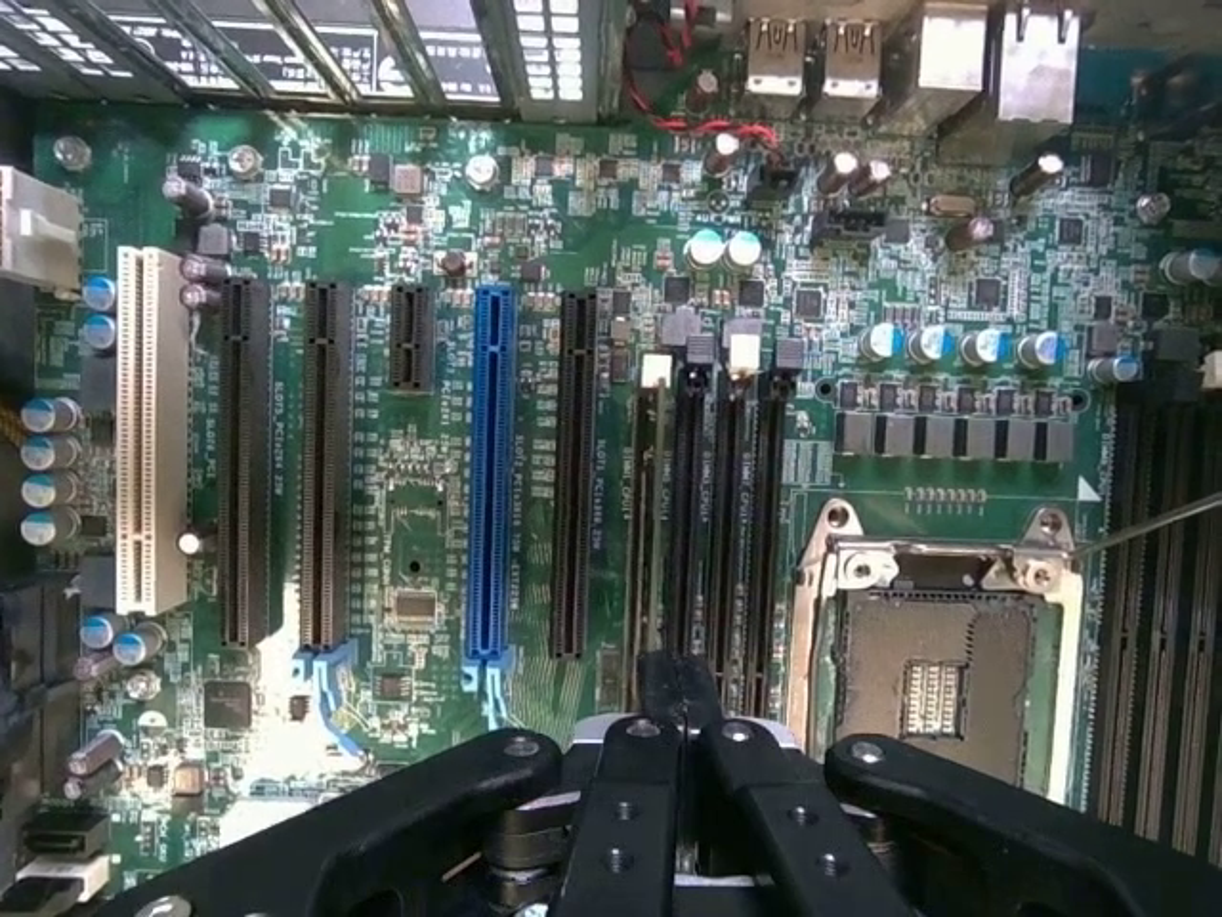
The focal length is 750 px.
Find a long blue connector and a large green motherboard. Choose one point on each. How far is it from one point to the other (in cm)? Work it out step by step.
Long blue connector: pixel (493, 478), depth ≈ 18.2 cm
Large green motherboard: pixel (442, 554), depth ≈ 18.9 cm
Gap across the image ≈ 2.4 cm
Depth gap = 18.9 − 18.2 = 0.7 cm
Total distance = √(gap across the image² + depth gap²) = √(2.4² + 0.7²) = 2.5 cm
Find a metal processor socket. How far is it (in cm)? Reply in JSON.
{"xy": [936, 660], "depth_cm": 19.3}
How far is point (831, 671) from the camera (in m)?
0.193
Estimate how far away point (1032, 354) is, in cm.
18.5
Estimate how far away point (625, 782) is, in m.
0.097
